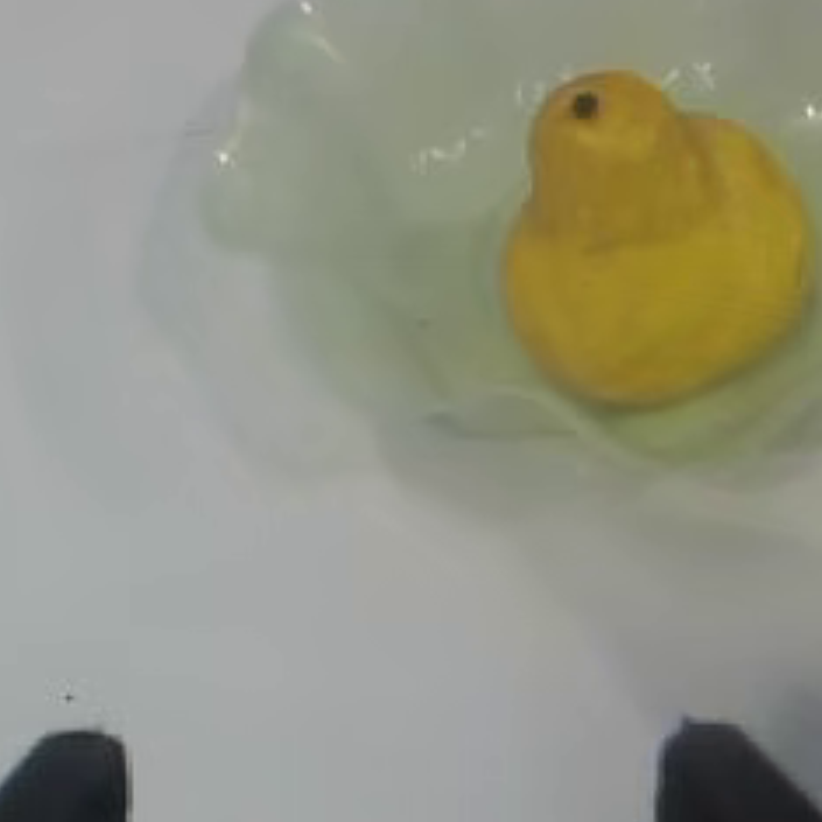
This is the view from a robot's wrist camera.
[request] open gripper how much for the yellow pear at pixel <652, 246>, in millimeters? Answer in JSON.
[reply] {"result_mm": 71}
